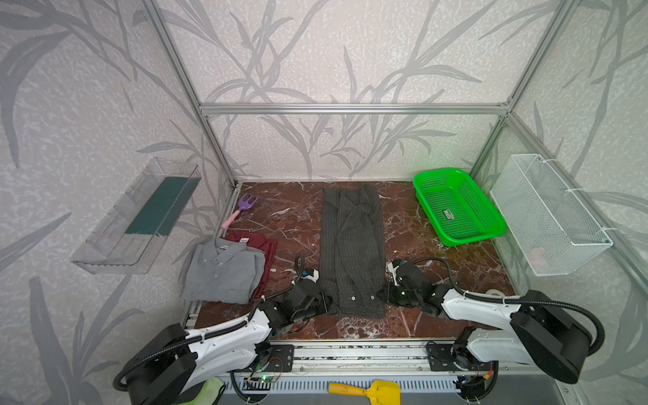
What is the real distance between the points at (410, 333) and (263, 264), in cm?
55.7
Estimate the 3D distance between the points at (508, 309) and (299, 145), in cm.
95.3
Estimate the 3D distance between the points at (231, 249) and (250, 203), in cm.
29.4
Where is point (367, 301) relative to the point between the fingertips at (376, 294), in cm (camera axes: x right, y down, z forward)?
-3.1, 2.4, -0.6
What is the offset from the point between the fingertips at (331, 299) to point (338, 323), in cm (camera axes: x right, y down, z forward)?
2.3, 7.2, -1.9
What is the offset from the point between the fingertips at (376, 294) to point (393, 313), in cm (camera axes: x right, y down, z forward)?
5.5, 5.6, -2.3
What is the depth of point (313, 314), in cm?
73.4
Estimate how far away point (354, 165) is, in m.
1.234
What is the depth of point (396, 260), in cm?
85.0
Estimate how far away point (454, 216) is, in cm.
110.9
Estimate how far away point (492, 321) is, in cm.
52.1
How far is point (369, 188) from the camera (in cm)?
119.5
